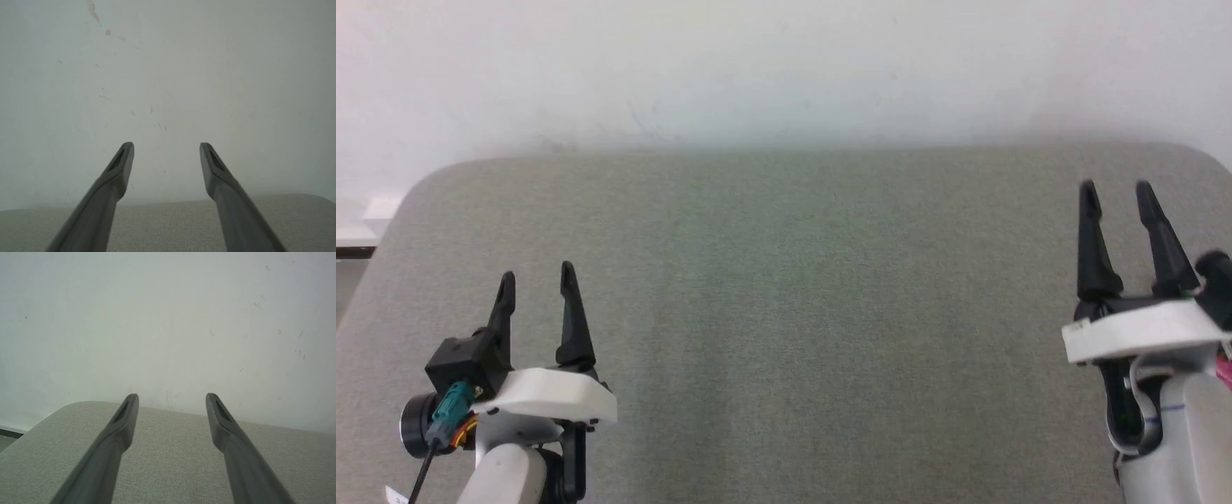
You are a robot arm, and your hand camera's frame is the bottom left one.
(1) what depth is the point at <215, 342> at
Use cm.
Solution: 54.1 cm
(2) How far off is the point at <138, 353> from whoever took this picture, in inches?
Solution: 23.7 in
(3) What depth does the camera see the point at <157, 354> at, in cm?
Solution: 59.0 cm
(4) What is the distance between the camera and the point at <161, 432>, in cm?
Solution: 40.6 cm
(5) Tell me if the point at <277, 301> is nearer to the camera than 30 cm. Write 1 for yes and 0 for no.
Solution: 0
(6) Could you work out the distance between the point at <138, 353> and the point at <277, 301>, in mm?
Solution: 457 mm
